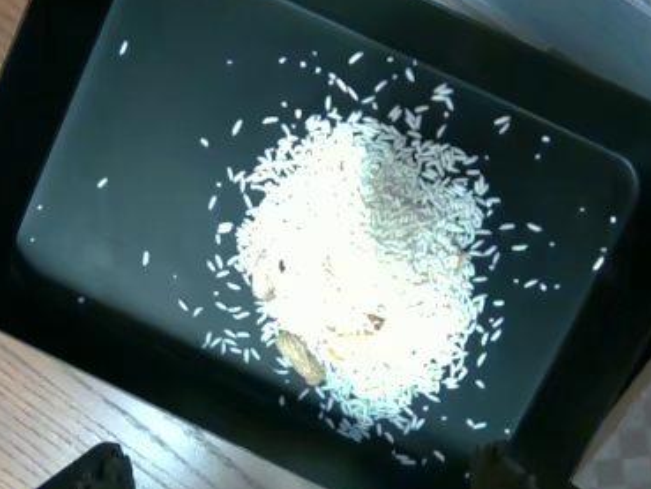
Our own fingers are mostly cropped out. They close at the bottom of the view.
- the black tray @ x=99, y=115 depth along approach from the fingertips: 19.5 cm
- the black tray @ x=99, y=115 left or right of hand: left
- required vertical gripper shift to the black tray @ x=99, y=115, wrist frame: 2.0 cm up
